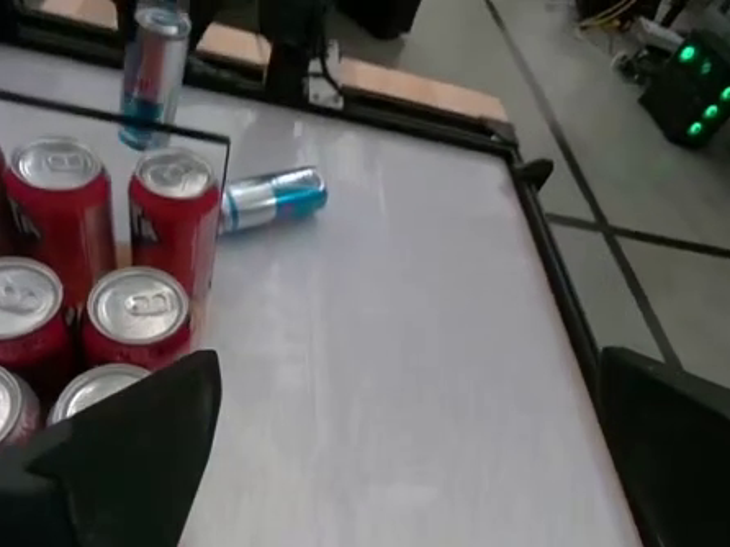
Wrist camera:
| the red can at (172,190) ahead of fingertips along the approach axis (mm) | 273 |
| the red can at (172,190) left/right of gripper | left |
